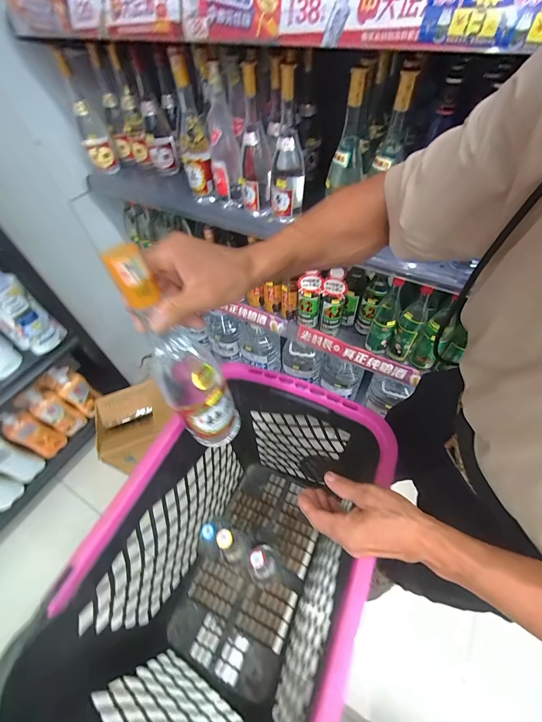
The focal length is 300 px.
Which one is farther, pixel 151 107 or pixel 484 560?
pixel 151 107

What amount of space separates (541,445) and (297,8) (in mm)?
616

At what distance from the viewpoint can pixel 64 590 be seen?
39.5 centimetres

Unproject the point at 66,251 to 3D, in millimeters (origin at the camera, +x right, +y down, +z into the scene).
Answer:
(-851, -456, 1249)

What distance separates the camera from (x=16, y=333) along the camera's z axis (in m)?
0.879

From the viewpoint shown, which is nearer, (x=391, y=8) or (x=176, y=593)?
(x=391, y=8)

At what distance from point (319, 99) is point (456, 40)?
1.531ft

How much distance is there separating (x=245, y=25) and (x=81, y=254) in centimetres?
113.3

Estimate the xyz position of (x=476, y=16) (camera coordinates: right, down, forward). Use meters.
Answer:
(0.240, -0.403, 0.351)

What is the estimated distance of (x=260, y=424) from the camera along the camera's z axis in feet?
2.388

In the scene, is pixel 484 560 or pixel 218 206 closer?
pixel 484 560

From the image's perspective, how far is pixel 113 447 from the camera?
3.284ft

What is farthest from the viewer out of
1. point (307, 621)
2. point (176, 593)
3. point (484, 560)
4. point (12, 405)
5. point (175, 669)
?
point (12, 405)

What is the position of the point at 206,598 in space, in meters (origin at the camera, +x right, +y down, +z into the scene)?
(-0.160, 0.592, 0.746)

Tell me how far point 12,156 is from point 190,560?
4.101ft

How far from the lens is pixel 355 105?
51.2 centimetres

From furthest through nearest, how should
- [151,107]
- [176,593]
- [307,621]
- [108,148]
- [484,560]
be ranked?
[108,148], [151,107], [176,593], [307,621], [484,560]

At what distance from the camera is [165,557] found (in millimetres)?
600

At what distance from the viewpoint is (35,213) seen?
1.099 meters

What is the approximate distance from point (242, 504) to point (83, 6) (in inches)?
47.53

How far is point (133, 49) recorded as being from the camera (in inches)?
27.67

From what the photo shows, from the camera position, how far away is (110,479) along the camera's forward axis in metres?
1.341

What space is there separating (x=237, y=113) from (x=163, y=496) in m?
0.839
